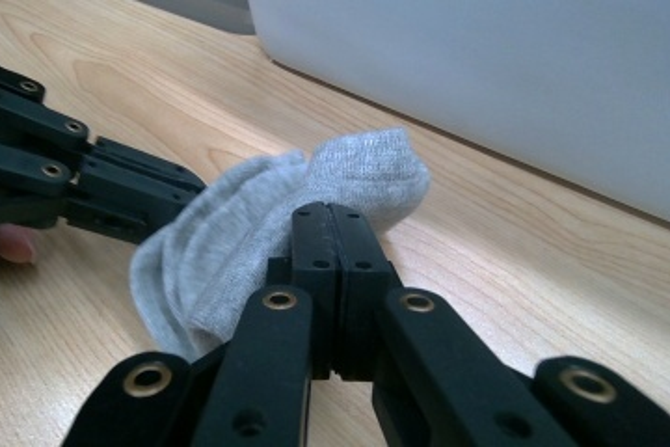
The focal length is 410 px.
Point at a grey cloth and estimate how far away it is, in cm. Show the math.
Pixel: (200, 263)
Opposite edges: (142, 315), (405, 132)
Size in the image = √((405 - 142)² + (315 - 132)²) = 320 px
Physical size ≈ 8.4 cm
Distance = focal length · physical size / size in the image = 410 · 8.4 / 320 = 10.8 cm
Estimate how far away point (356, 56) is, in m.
0.18
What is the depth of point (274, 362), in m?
0.06
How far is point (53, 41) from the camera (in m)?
0.26
